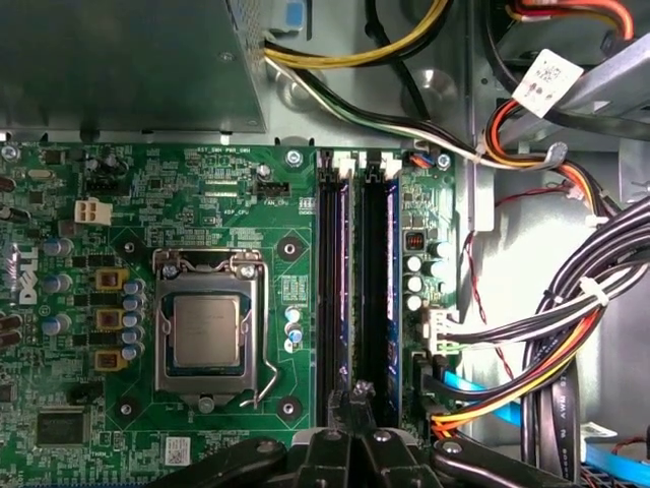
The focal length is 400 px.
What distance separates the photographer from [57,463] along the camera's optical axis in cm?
18.3

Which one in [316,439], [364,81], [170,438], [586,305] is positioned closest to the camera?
[316,439]

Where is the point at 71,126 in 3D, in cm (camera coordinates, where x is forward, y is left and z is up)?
(19.1, 12.1, 5.9)

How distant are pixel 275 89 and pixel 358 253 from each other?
94 millimetres

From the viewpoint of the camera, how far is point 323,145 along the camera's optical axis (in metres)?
0.20

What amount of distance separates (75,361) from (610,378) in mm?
274

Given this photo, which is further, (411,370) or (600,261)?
(411,370)

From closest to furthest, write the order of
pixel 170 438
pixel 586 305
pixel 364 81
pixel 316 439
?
pixel 316 439, pixel 586 305, pixel 170 438, pixel 364 81

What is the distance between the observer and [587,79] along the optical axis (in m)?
0.12

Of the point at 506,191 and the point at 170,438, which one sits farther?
the point at 506,191

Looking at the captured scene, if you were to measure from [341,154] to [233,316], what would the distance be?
92mm

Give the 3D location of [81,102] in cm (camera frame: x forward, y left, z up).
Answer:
(16.3, 9.9, 6.0)

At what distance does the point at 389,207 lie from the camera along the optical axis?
0.18 meters

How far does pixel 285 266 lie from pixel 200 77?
89mm

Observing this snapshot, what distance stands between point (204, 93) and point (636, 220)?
0.16m

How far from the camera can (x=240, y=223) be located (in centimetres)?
19.1

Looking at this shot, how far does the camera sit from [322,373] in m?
0.19

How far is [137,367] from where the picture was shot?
0.610ft

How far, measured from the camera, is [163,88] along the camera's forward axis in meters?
0.15

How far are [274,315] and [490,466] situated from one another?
118 mm

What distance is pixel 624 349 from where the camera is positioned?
21.8cm

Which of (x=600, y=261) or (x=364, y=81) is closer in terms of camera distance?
(x=600, y=261)

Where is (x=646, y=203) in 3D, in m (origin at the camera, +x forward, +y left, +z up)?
(0.141, -0.114, 0.016)
